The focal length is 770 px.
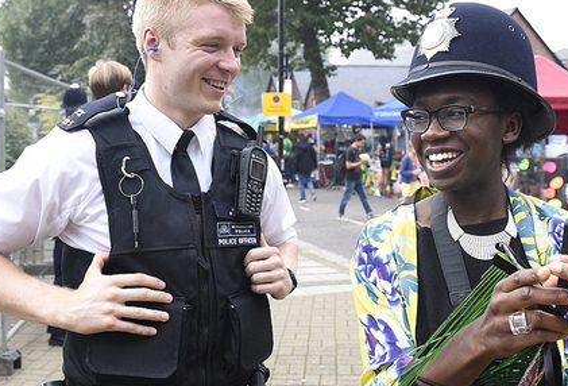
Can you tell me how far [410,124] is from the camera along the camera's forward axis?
6.41ft

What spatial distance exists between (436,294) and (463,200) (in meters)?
0.28

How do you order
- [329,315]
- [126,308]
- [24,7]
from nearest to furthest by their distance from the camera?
[126,308]
[329,315]
[24,7]

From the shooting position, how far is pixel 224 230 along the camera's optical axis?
2.08 meters

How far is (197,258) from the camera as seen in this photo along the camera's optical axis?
1996mm

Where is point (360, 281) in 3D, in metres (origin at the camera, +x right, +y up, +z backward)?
(0.18, -0.21, -1.84)

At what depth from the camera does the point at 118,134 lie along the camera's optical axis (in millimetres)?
2068

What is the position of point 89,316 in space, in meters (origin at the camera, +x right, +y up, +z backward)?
(-0.46, -0.29, -1.83)

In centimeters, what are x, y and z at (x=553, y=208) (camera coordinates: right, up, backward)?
(69, -4, -197)

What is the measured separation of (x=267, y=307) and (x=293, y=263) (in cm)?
32

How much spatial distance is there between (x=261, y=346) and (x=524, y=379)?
29.9 inches

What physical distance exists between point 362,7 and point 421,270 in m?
30.6

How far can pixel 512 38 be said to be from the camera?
6.10 feet

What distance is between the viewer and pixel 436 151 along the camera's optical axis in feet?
6.17

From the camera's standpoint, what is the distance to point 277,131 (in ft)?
63.2

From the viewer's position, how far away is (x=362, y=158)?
17139 mm

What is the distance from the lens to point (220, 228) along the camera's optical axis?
2.08 metres

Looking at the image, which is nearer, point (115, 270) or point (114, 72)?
point (115, 270)

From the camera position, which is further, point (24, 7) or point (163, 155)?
point (24, 7)

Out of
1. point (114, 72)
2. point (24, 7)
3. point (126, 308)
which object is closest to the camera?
point (126, 308)

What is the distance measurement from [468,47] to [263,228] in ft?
3.19

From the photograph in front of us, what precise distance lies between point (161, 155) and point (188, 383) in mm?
613

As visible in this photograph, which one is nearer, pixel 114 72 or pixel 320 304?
pixel 114 72
